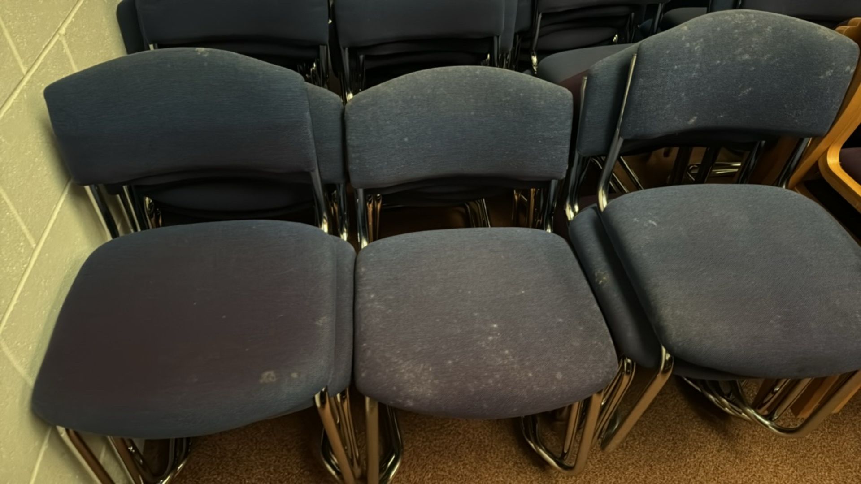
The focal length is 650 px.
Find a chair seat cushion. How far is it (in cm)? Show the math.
Pixel: (201, 329)
Opposite edges: (38, 375), (350, 287)
Span in the image = √((350 − 38)² + (375 − 287)²) = 324 px
Physical span ≈ 49.5 cm
Distance from the camera = focal length × physical span / span in the image = 650 × 49.5 / 324 = 99.3 cm
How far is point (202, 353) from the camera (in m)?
0.96
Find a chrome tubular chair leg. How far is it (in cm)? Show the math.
Pixel: (639, 405)
Opposite edges: (605, 450), (671, 356)
Span in the image = √((671 − 605)² + (450 − 356)²) = 115 px
Physical span ≈ 19.9 cm
Distance from the camera = focal length × physical span / span in the image = 650 × 19.9 / 115 = 112.5 cm
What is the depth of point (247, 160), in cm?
117.6
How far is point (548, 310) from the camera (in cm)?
106.7
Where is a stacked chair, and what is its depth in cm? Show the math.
Pixel: (202, 138)
Opposite edges: (53, 117), (342, 158)
Span in the image = √((342 − 53)² + (158 − 117)²) = 292 px
Physical span ≈ 50.8 cm
Distance from the camera = focal length × physical span / span in the image = 650 × 50.8 / 292 = 113.1 cm
